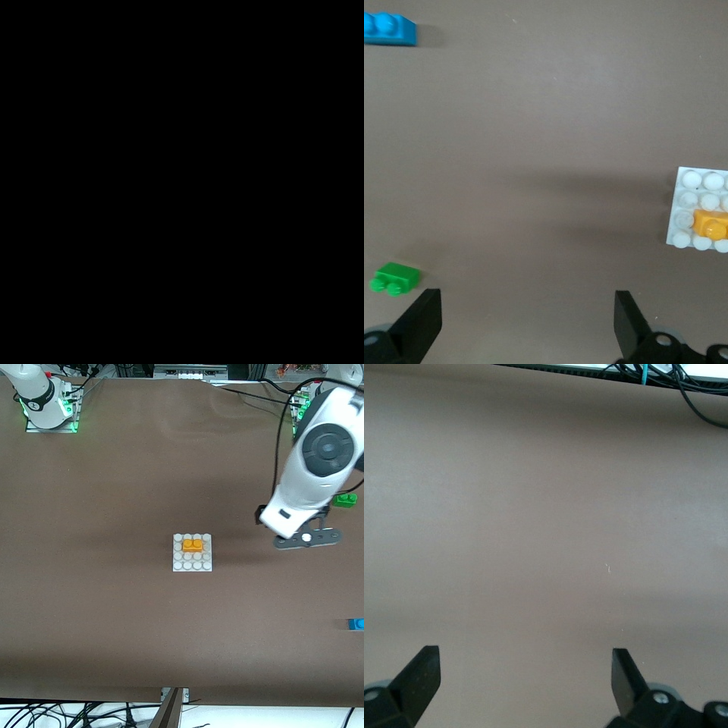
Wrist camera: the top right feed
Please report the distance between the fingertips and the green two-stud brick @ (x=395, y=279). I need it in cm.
Distance is 44.5 cm.

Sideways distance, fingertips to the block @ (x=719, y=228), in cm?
Something like 25.0 cm to the right.

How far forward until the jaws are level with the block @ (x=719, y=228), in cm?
24.2 cm or so.

